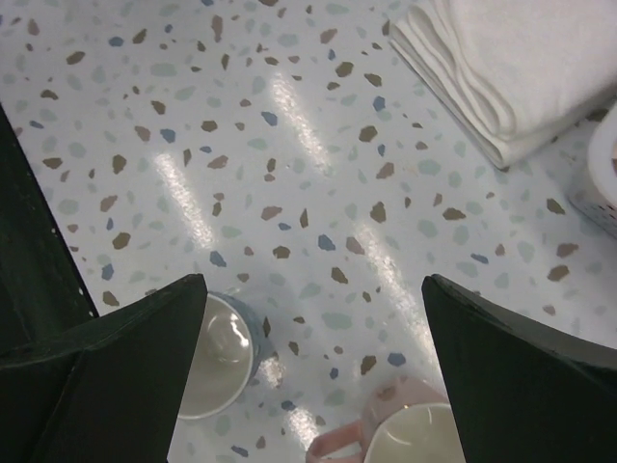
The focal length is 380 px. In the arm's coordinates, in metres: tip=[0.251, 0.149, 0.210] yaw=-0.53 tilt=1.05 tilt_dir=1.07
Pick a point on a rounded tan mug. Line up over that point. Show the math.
Rounded tan mug: at (406, 424)
Going straight down, the gripper lands at: (327, 294)
Offset right in the picture ~ 0.050 m
Offset up in the picture ~ -0.081 m
Picture right, in the arm's axes = (cos(yaw), sin(yaw)) = (cos(-0.53), sin(-0.53)) = (0.863, -0.506)
Picture up, in the arm's axes = (-sin(yaw), cos(yaw)) = (0.506, 0.863)
Move = offset right * picture right + offset up * picture up = 0.050 * (0.863, -0.506) + (-0.081) * (0.506, 0.863) = (0.002, -0.095) m
New position = tip + move = (0.251, 0.149) + (0.002, -0.095) = (0.253, 0.054) m
Distance to move = sqrt(0.002**2 + (-0.095)**2) = 0.095 m
Lined up before moving (within 0.02 m)? 0.095 >= 0.02, so no
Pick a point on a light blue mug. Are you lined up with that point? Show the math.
Light blue mug: at (229, 349)
Going straight down, the gripper lands at: (327, 294)
Offset right in the picture ~ -0.090 m
Offset up in the picture ~ -0.049 m
Picture right, in the arm's axes = (cos(yaw), sin(yaw)) = (cos(-0.53), sin(-0.53)) = (0.863, -0.506)
Picture up, in the arm's axes = (-sin(yaw), cos(yaw)) = (0.506, 0.863)
Move = offset right * picture right + offset up * picture up = -0.090 * (0.863, -0.506) + (-0.049) * (0.506, 0.863) = (-0.102, 0.003) m
New position = tip + move = (0.251, 0.149) + (-0.102, 0.003) = (0.149, 0.152) m
Distance to move = sqrt((-0.102)**2 + 0.003**2) = 0.102 m
Lined up (within 0.02 m)? 0.102 >= 0.02, so no
